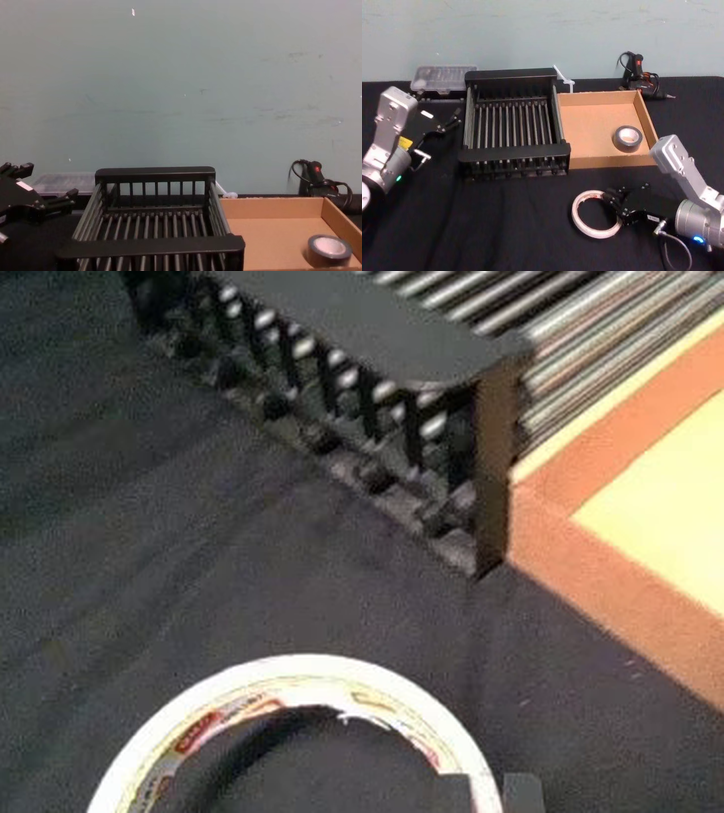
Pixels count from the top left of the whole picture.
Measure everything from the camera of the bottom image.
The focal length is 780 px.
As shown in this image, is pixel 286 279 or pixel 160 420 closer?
pixel 286 279

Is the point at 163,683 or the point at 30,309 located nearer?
the point at 163,683

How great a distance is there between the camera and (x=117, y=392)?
0.358 meters

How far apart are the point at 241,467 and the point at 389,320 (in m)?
0.118

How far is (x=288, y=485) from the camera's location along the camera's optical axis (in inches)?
11.99

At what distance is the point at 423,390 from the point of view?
19.4cm

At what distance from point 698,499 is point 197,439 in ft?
0.653

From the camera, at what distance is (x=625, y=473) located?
11.21 inches

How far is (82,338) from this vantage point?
393 mm

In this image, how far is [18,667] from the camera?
261 mm

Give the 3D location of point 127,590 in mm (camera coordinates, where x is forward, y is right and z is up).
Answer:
(278, -79, -17)

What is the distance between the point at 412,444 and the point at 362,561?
44 mm

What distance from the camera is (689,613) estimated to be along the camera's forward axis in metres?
0.203

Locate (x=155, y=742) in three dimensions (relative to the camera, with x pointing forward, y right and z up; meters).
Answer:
(0.187, -0.047, -0.047)

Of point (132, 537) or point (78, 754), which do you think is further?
point (132, 537)

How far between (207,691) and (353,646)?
6.7 centimetres

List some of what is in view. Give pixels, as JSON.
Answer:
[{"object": "ring", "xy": [286, 680]}]

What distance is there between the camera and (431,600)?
258mm
